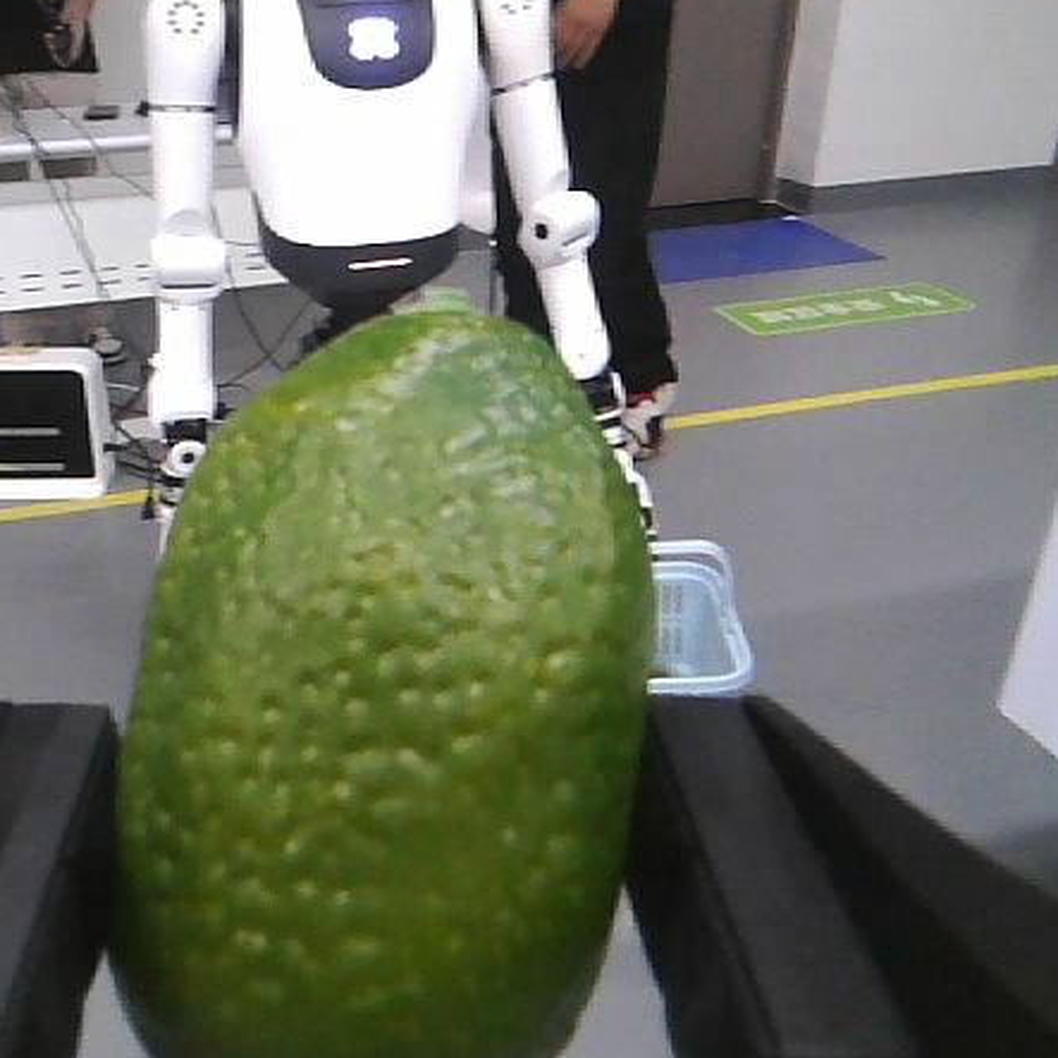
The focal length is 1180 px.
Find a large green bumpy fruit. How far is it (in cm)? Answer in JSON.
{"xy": [383, 734], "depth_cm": 10.0}
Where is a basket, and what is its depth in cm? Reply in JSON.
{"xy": [700, 638], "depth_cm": 183.7}
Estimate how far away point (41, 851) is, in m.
0.096
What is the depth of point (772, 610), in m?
2.298
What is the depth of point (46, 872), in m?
0.093
